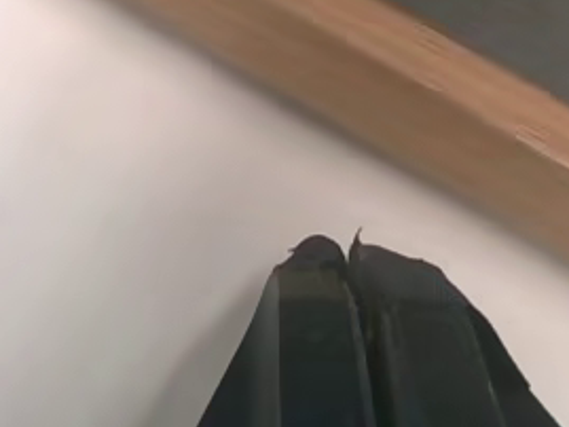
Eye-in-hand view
dist the surface at (521, 134) to the surface at (134, 318)? Report lengths in meters. Leave out the unit.
0.055
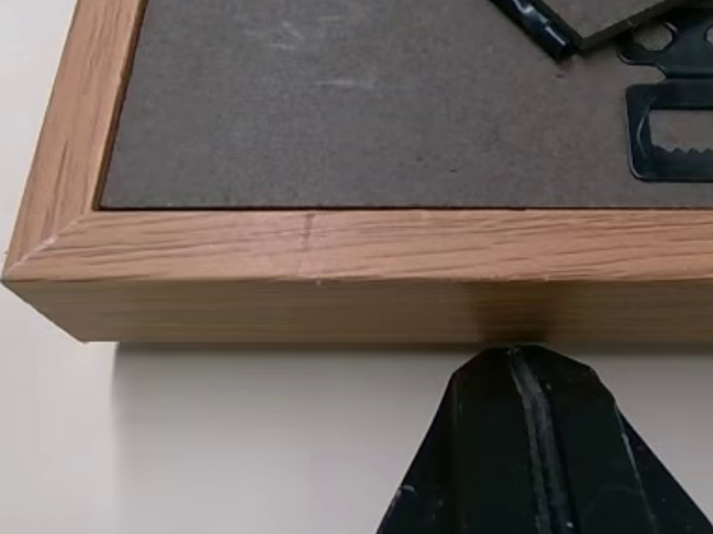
dist the surface at (252, 176) to the surface at (114, 36)? Report lengths in meters. Leave out the unit.
0.030
